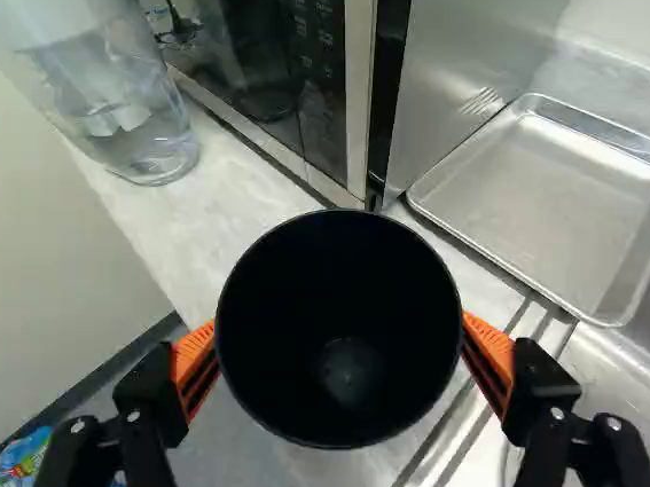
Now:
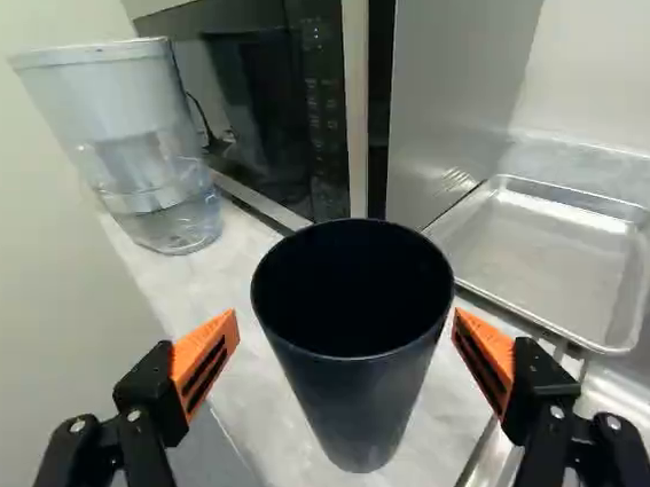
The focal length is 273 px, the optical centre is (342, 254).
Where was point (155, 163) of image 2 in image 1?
[104, 71]
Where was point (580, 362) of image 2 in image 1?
[567, 326]
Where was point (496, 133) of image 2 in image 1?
[542, 35]
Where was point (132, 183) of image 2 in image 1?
[82, 101]
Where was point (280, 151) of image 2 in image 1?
[260, 61]
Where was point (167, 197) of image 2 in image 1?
[129, 117]
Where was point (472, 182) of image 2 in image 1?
[500, 103]
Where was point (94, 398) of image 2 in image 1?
[104, 305]
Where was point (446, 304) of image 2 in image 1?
moved
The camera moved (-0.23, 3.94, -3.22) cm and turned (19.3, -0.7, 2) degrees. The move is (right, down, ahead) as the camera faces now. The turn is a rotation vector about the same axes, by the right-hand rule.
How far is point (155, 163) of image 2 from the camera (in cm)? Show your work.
Match in image 1: (104, 71)
Lens distortion: too large to triangulate
Depth by eye ≈ 32.5 cm
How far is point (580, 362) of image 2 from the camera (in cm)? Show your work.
Match in image 1: (567, 326)
Lens distortion: small
Without the rotation = (567, 326) rotated by (-19.3, 0.7, -2) degrees = (615, 430)
Shift in y = 430 - 362 = 68 px
Pixels from centre = 430 - 254 = 176 px
Depth = (focal length · move down - pixels from centre · move ahead) / shift = (273 · 3.94 - 176 · (-3.22)) / 68 = (1075.62 - (-566.72)) / 68 = 1642.34 / 68 = 24.2 cm
